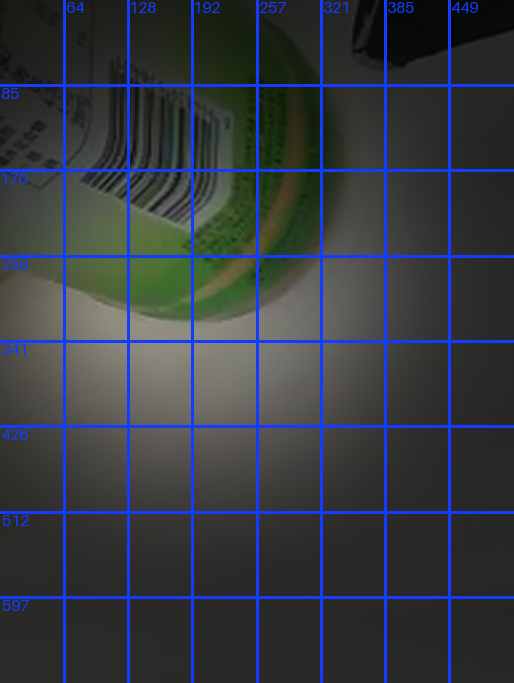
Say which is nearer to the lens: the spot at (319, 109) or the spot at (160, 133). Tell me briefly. The spot at (160, 133).
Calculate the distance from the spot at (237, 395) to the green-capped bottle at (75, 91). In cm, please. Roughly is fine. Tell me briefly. Just about 8 centimeters.
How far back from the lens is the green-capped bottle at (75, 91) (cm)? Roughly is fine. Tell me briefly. 16 centimeters or so.
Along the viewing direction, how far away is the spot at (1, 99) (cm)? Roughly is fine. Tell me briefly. Around 15 centimeters.
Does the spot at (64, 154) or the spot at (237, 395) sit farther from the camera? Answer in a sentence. The spot at (237, 395) sits farther back.
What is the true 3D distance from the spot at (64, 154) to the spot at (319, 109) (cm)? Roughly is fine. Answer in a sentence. I'd say 6 centimeters.
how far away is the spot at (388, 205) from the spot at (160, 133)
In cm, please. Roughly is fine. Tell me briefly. Somewhere around 5 centimeters.
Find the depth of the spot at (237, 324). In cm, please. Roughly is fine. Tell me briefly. Roughly 22 centimeters.
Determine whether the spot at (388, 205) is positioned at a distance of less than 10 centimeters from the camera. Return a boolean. False
